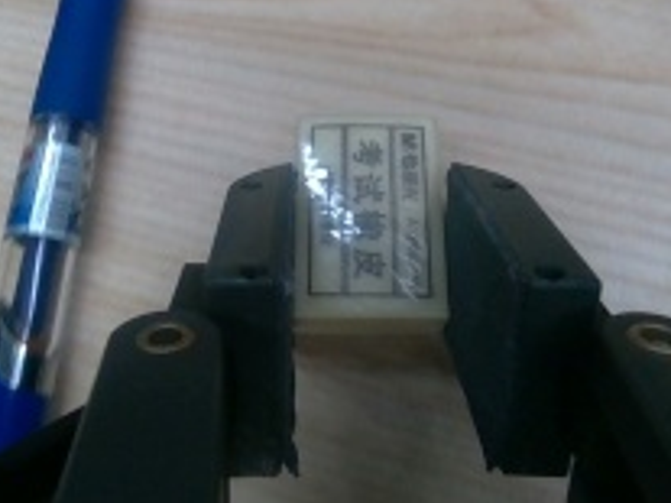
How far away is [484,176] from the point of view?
3.65 inches

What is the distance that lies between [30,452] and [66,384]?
1.75 inches

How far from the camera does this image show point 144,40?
0.128m

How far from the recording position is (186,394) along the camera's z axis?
0.063 metres

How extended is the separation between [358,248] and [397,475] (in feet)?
0.117

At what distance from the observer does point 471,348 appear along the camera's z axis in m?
0.085

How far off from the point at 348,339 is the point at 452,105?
50mm

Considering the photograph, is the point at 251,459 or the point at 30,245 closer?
the point at 251,459

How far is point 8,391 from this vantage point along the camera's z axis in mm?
99

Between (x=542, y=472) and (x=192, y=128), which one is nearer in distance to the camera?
(x=542, y=472)

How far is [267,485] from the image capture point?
0.343 ft

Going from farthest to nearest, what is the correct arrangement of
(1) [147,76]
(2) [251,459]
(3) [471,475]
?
(1) [147,76], (3) [471,475], (2) [251,459]

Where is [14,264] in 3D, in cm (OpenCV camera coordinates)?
(-4.9, 0.2, 10.5)

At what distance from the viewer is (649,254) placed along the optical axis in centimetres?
11.6

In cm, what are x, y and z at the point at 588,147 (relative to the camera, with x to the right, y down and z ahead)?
(4.3, -1.8, 12.2)

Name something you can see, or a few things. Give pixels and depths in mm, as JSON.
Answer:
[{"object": "wrapped eraser", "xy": [367, 235], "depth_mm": 93}]

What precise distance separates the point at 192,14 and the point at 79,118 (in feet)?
0.106

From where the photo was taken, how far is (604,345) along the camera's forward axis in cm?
7.0
